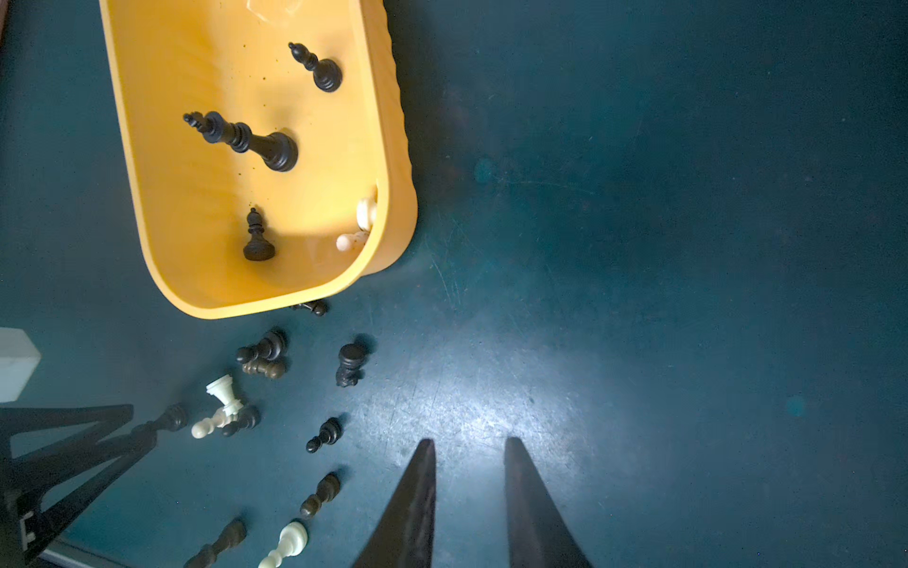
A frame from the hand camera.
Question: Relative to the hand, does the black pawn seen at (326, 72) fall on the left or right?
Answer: Left

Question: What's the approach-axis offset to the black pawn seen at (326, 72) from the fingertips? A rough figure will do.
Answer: Roughly 19 cm

